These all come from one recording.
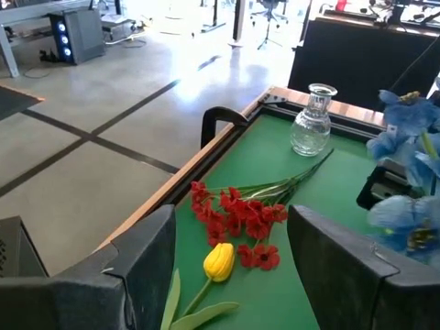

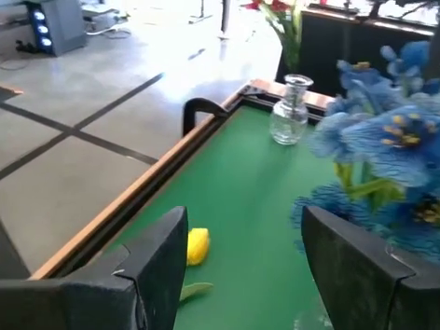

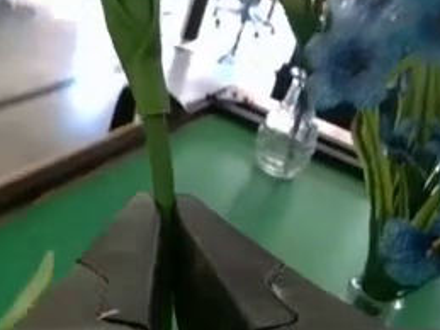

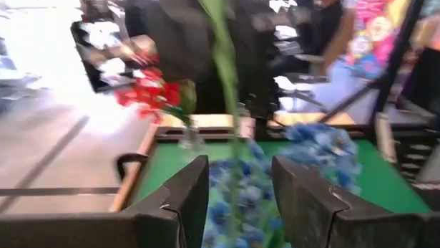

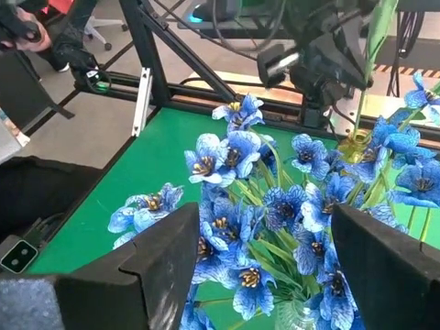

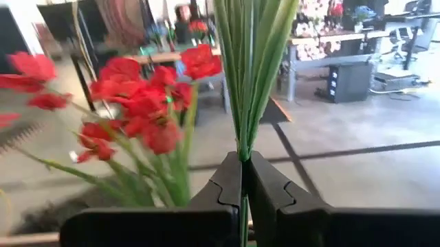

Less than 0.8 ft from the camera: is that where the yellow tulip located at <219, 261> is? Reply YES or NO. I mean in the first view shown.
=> NO.
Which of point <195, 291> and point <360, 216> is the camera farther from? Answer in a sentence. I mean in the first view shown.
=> Looking at point <195, 291> and point <360, 216>, the one further back is point <360, 216>.
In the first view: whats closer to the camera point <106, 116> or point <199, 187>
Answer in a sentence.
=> When point <106, 116> and point <199, 187> are compared by distance to the camera, the closer is point <199, 187>.
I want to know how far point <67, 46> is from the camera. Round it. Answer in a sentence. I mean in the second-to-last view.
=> Point <67, 46> appears at a camera distance of 2 ft.
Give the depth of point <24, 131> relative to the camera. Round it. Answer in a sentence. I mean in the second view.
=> The image puts point <24, 131> at a depth of 7 ft.
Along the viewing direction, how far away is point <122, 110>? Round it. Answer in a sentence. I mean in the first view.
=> Point <122, 110> sits 8 ft from the camera.
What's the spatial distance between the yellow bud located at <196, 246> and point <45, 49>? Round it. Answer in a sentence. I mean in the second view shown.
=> From the yellow bud located at <196, 246> to point <45, 49> it is 11 ft.
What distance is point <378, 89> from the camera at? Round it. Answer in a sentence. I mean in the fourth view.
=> The distance between the lens and point <378, 89> is 2 ft.
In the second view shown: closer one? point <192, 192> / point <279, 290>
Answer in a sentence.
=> Between point <192, 192> and point <279, 290>, the one closer to the camera is point <279, 290>.
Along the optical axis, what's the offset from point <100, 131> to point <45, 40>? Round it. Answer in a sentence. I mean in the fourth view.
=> Depth-wise, point <45, 40> exceeds point <100, 131> by 4 ft.
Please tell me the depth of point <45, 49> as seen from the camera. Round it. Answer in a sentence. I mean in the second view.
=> The camera's distance to point <45, 49> comes out to 10 ft.
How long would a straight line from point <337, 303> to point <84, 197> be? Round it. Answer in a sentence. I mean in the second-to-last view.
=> The straight-line distance between point <337, 303> and point <84, 197> is 2 ft.
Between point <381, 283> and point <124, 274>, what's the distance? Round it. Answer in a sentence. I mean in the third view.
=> The direct distance between point <381, 283> and point <124, 274> works out to 1 ft.
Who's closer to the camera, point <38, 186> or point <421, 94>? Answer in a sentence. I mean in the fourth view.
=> Looking at point <38, 186> and point <421, 94>, what sits nearer the lens is point <38, 186>.
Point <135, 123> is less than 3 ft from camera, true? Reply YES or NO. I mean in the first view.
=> NO.
